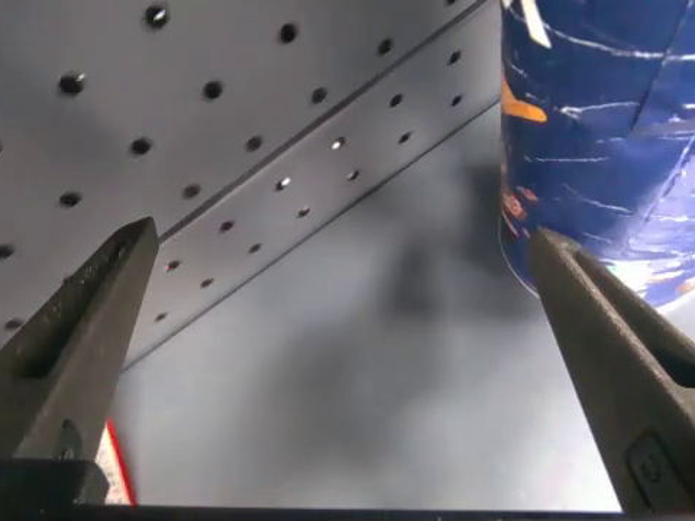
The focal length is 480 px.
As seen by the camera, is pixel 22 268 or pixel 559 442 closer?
pixel 22 268

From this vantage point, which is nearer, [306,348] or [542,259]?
[542,259]

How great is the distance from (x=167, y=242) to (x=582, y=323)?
12.4cm

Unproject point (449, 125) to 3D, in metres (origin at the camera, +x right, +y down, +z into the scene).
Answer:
(0.041, -0.054, 0.196)

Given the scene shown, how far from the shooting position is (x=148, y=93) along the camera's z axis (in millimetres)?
115

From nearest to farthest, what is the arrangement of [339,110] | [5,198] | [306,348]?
[5,198] < [339,110] < [306,348]

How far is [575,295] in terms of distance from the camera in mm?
106

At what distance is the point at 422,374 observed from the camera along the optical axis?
0.572 feet

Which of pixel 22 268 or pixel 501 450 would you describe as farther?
pixel 501 450

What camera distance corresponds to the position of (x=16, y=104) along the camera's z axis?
9.9 cm

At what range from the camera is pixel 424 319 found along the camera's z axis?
7.11 inches

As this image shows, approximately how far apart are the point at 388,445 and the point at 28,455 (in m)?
0.125

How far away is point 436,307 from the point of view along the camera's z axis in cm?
18.1

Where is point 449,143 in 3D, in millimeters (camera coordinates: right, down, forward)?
(42, -48, 202)

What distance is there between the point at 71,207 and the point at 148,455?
0.112 metres

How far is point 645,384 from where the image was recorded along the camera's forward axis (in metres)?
0.085

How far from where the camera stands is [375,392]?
6.91 inches

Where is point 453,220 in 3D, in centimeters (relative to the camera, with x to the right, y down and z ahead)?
(4.1, -1.6, 19.1)

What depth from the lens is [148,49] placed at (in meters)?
0.106

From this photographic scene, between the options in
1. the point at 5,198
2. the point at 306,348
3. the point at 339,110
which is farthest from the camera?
the point at 306,348

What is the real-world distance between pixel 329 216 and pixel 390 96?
0.182 ft

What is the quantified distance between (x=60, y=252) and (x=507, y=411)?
0.500 feet

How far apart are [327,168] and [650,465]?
0.127 meters
